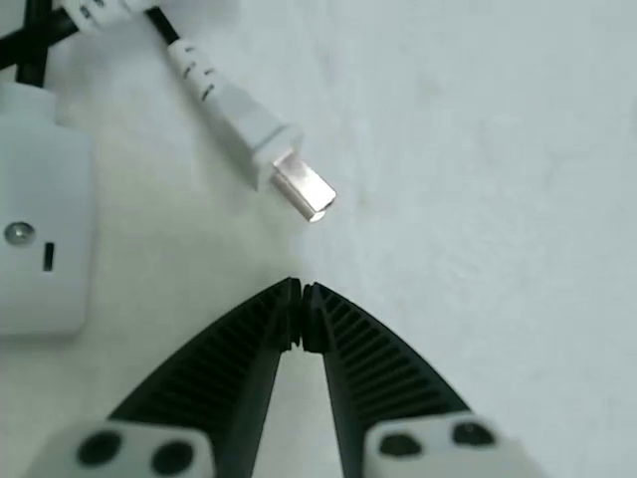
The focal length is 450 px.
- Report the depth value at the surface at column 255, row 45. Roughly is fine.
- 112 mm.
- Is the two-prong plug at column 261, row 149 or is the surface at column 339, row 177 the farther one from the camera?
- The surface at column 339, row 177.
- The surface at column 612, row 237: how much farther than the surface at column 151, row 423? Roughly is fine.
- 53 mm.
